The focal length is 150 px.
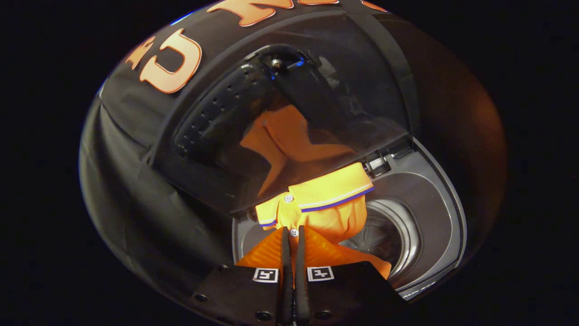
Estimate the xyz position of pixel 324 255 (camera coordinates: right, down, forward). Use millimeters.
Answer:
(22, 69, 85)

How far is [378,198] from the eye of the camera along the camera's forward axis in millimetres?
218

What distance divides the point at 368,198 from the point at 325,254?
17.5 centimetres

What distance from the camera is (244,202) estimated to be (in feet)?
0.864

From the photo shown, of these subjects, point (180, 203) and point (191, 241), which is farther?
point (180, 203)

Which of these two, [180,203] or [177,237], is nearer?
[177,237]

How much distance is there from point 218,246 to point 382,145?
2.657 ft

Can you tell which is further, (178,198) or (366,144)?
(178,198)

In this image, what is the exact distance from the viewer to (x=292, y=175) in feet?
0.705

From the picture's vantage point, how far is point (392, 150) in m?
0.182

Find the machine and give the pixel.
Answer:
[454,226]

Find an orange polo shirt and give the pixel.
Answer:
[333, 204]

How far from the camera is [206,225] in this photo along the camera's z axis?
62.2 cm

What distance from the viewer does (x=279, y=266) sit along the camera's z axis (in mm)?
75

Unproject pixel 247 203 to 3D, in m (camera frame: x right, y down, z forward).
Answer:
(-0.087, 0.075, 0.265)

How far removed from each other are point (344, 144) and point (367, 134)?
0.034 meters

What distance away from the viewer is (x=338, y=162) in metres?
0.201

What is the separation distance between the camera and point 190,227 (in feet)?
1.737

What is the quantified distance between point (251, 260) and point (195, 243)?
0.679 m
